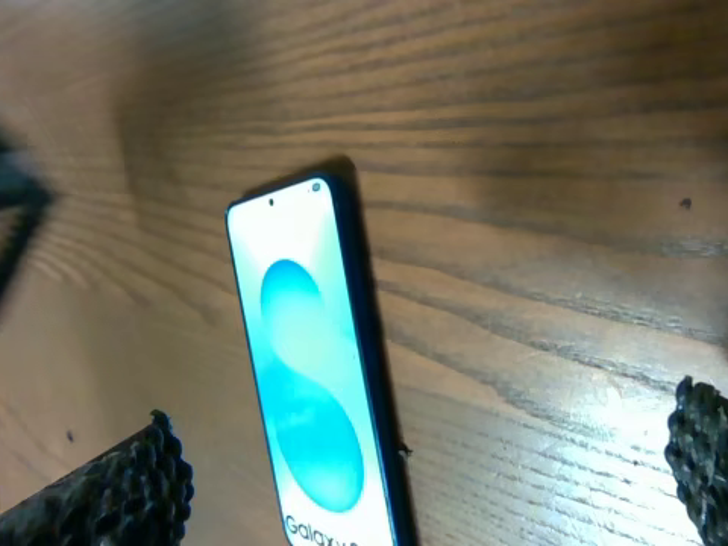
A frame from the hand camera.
Question: Work out how much the end effector should move sideways and vertically to point at the phone near column 296, row 232. Round it.
Answer: 4 cm left; 1 cm up

Question: Is the phone near column 296, row 232 beyond where the jaws end up after a 24 cm advance along their pointing direction?
Answer: no

